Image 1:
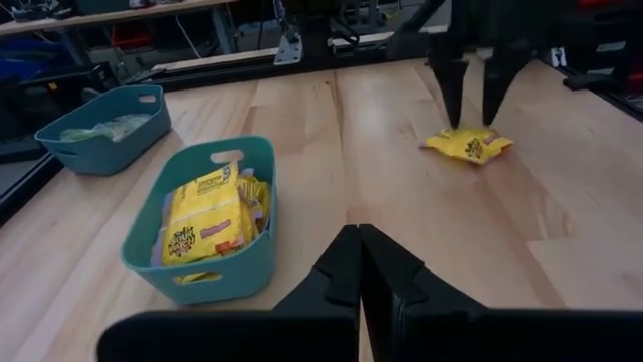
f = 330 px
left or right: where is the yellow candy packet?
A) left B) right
B) right
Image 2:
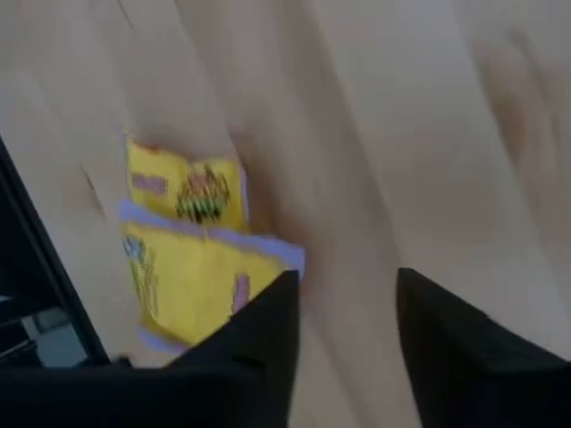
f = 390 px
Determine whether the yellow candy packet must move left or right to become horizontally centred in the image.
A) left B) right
B) right
